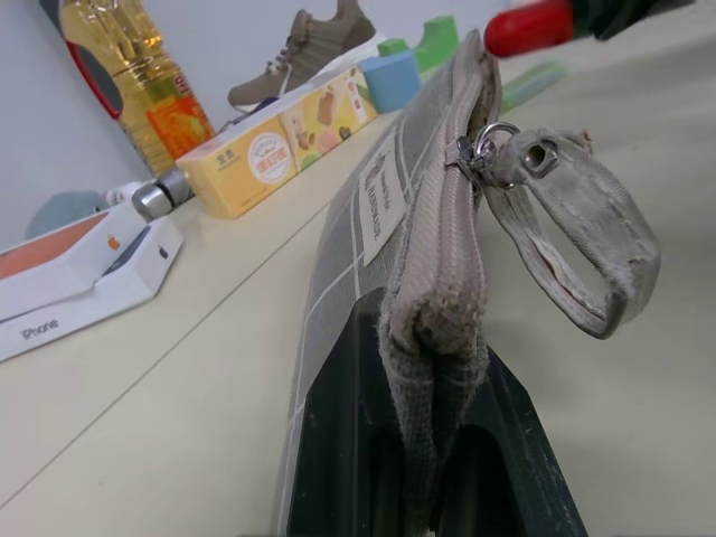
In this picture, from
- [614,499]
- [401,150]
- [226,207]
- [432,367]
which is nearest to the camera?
[432,367]

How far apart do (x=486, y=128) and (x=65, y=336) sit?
1.209ft

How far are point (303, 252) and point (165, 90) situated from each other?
1.218ft

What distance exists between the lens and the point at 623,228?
0.213 ft

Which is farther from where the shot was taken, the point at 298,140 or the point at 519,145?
the point at 298,140

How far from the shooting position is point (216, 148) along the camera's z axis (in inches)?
15.49

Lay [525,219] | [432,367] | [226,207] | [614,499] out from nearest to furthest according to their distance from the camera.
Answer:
[432,367] < [525,219] < [614,499] < [226,207]

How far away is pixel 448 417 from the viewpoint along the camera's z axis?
0.203 feet

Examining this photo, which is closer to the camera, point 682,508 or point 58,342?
point 682,508

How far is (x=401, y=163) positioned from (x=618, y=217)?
3.44 inches

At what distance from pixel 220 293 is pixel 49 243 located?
0.173 meters

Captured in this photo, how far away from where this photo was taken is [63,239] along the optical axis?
34.7cm

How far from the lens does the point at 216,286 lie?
1.003ft

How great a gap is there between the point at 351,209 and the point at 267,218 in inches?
9.13

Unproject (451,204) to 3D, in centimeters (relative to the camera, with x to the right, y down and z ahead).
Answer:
(1.5, -1.0, 7.0)

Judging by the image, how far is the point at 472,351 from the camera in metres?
0.060

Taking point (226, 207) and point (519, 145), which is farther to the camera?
point (226, 207)

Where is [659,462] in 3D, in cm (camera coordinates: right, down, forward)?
(7.5, 4.8, 10.8)

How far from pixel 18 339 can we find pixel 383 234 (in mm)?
342

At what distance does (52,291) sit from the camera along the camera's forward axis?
31.7 centimetres

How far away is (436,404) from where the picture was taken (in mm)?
62

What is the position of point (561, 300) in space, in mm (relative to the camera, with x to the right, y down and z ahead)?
(36, 5, 78)

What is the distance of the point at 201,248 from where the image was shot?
379 millimetres
